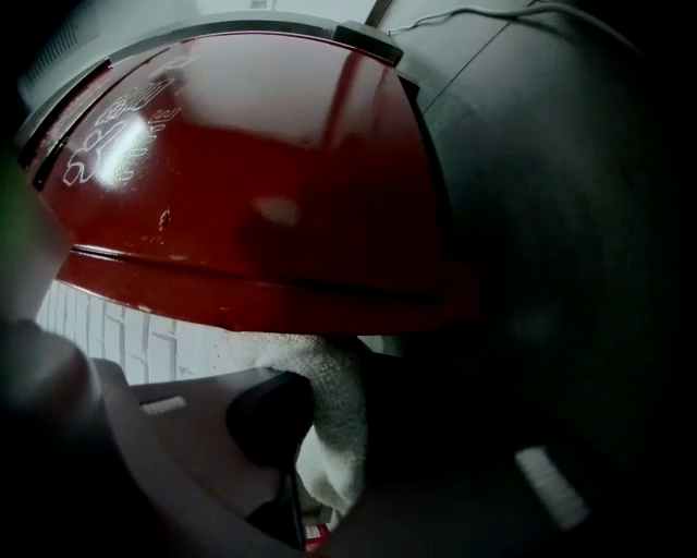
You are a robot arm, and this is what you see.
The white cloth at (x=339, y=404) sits 6 cm from the camera.
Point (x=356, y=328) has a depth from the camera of 6 cm.
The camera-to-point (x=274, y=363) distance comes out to 6 cm.
